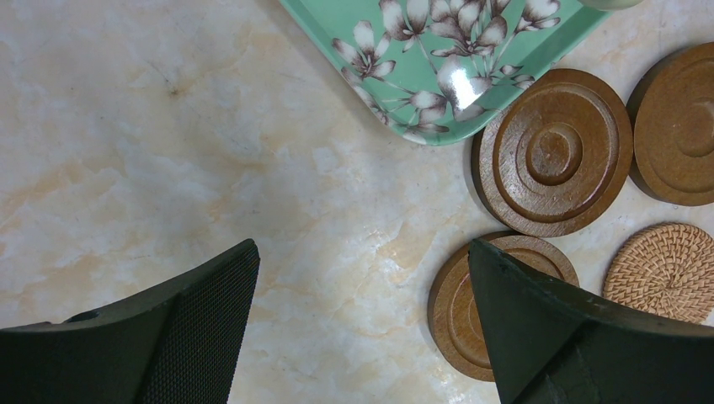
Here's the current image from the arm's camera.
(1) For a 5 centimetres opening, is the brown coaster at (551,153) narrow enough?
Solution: no
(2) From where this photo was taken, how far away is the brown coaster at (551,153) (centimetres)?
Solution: 23.8 centimetres
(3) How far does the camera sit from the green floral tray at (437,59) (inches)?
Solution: 8.6 inches
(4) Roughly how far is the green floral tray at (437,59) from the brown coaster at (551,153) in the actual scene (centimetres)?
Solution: 9.8 centimetres
